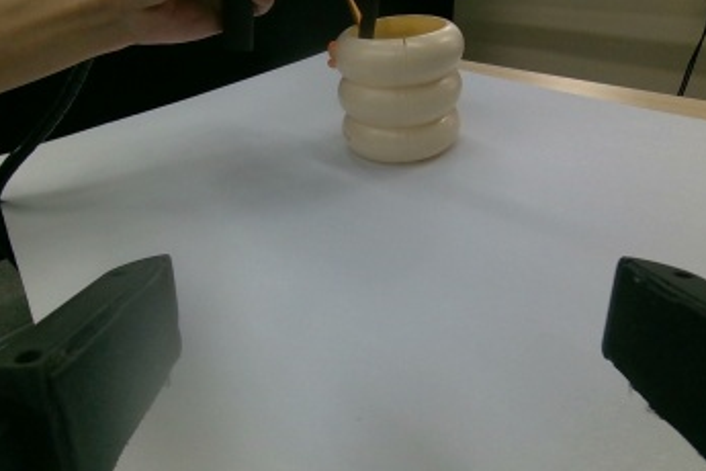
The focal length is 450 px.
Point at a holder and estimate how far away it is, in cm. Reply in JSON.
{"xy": [402, 89], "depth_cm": 33.1}
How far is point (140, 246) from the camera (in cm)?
31.9
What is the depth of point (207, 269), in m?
0.290
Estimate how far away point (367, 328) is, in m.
0.234
